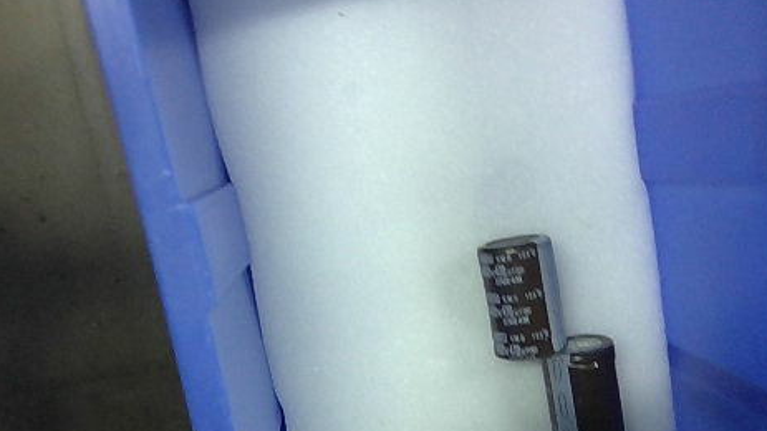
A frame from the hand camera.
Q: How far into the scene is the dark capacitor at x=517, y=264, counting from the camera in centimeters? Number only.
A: 29.9
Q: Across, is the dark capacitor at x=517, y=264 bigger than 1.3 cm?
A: yes
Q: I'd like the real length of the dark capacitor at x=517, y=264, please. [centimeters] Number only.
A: 5.0
